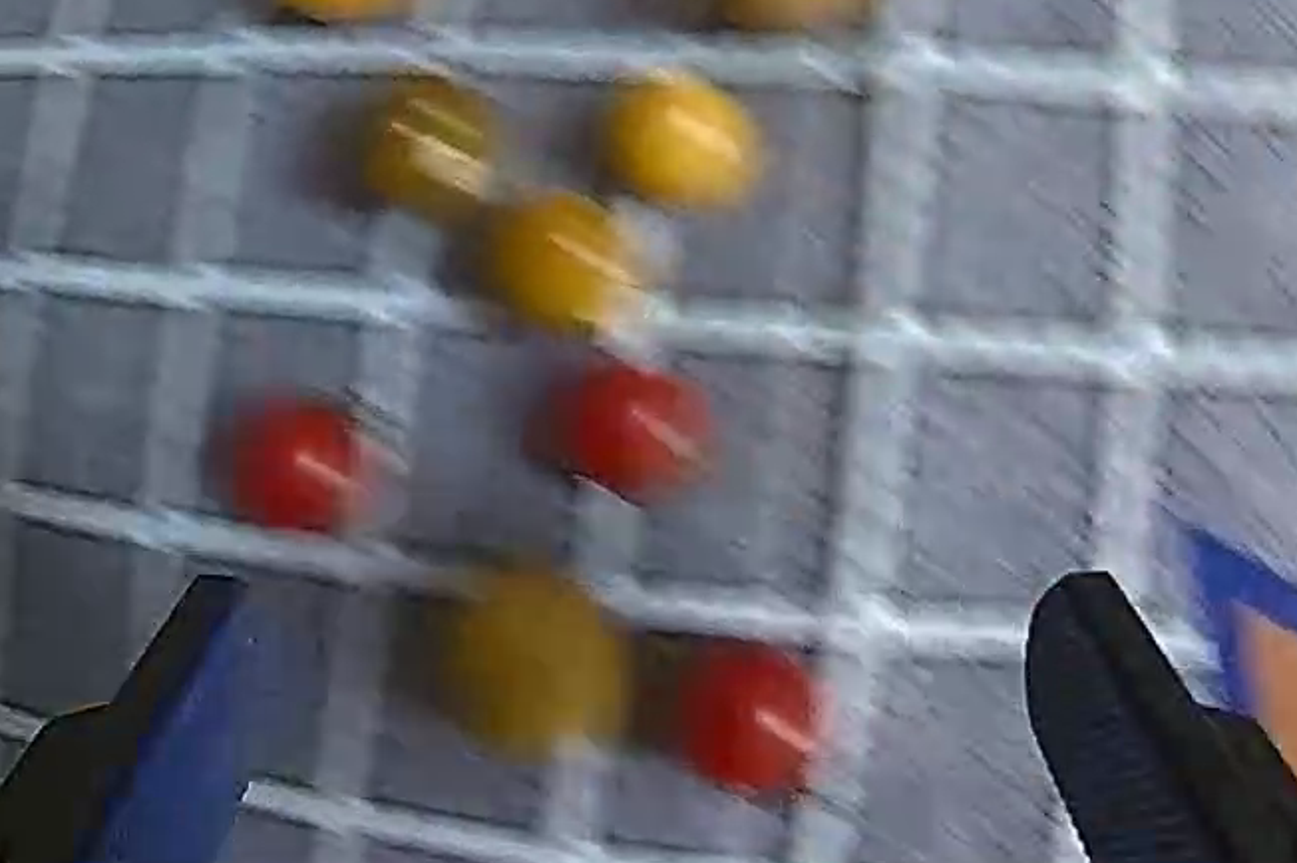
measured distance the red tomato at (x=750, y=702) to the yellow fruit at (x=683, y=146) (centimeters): 8
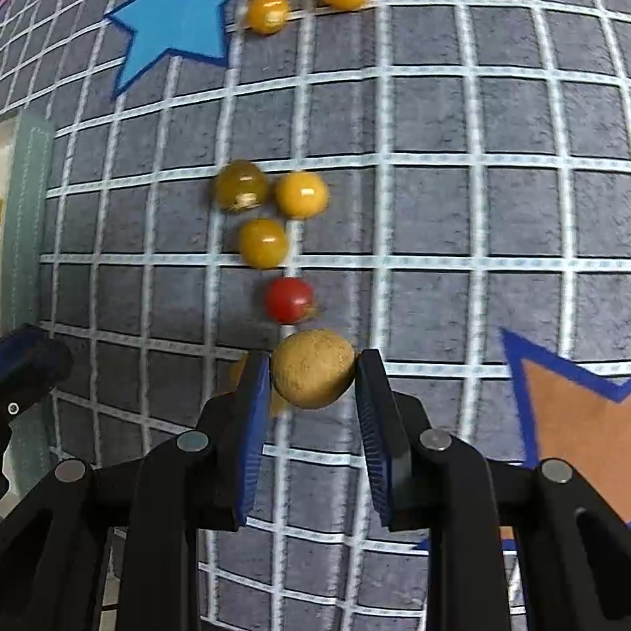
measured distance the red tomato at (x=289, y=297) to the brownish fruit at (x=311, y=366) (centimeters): 5
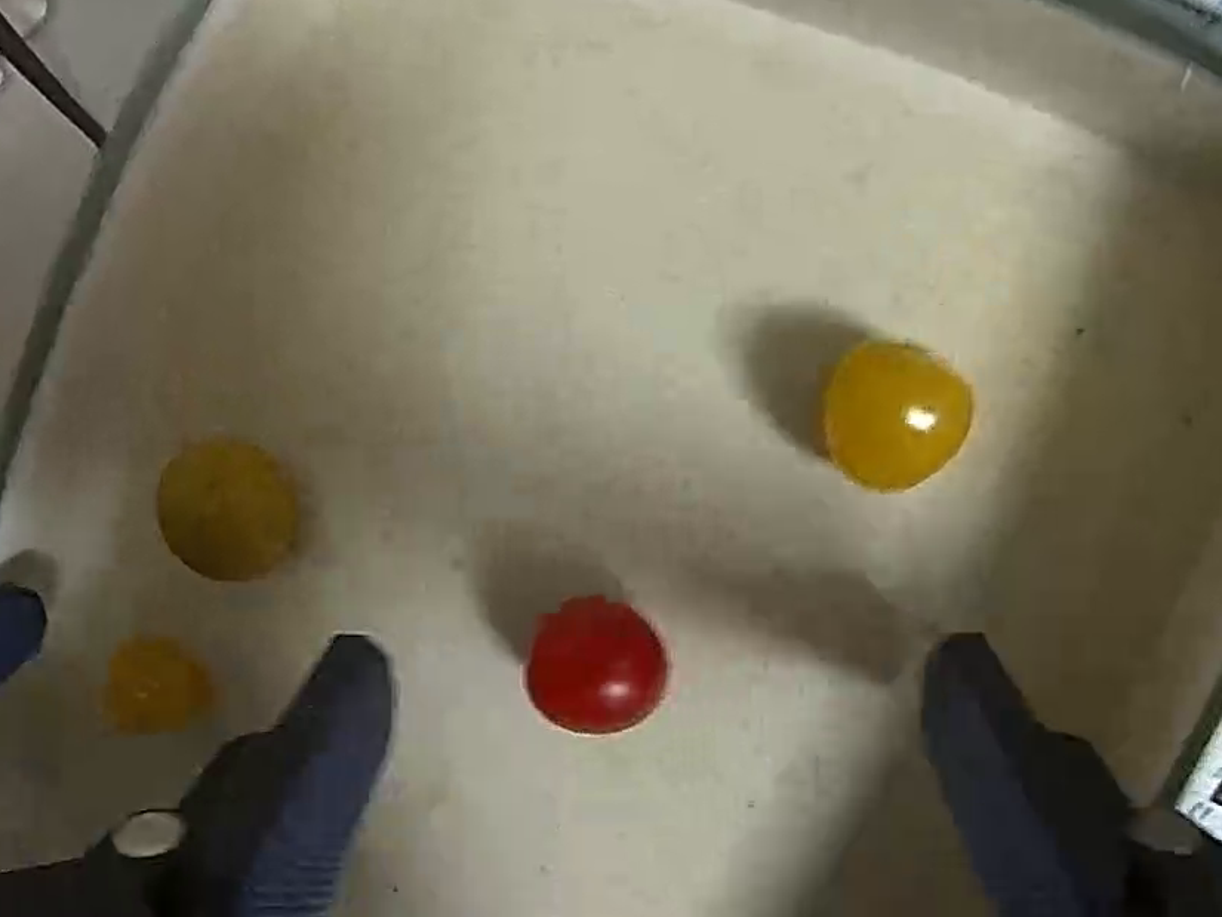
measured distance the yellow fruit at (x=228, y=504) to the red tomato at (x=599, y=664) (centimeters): 7
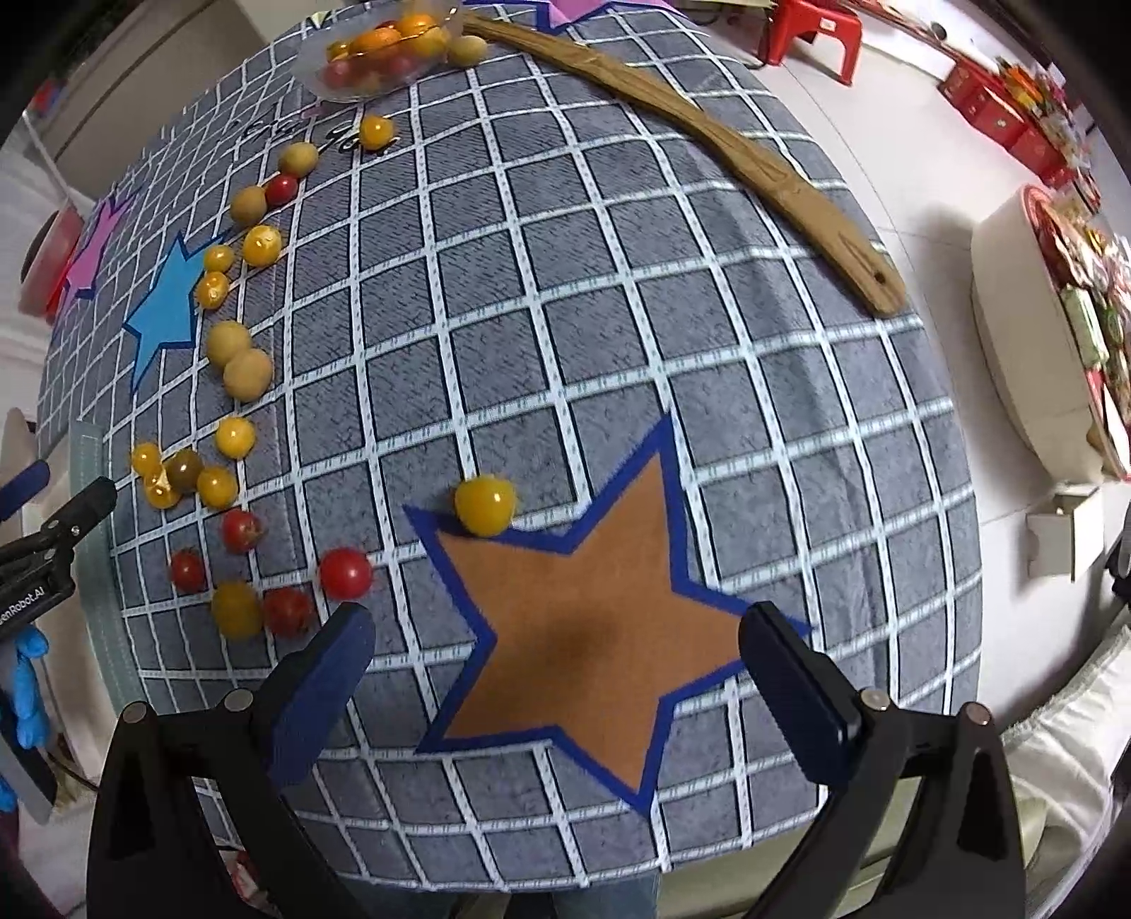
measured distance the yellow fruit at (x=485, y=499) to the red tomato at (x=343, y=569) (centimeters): 7
